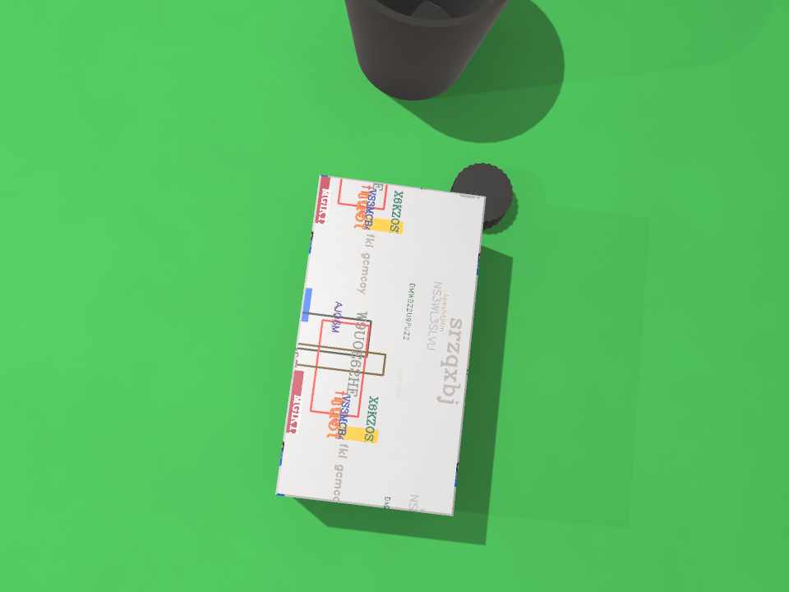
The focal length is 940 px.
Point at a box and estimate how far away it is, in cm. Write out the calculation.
Pixel: (383, 347)
Edge pixels: (364, 504), (402, 186)
Apparent size = √((402 - 364)² + (504 - 186)²) = 320 px
Actual size ≈ 12.4 cm
Distance from the camera = focal length × actual size / apparent size = 940 × 12.4 / 320 = 36.4 cm
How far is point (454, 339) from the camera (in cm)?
36.2
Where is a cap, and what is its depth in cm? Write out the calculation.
Pixel: (488, 187)
Edge pixels: (466, 167), (504, 214)
Apparent size = √((504 - 466)² + (214 - 167)²) = 60 px
Actual size ≈ 2.8 cm
Distance from the camera = focal length × actual size / apparent size = 940 × 2.8 / 60 = 43.9 cm
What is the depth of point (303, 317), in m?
0.360
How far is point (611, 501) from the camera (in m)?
0.424
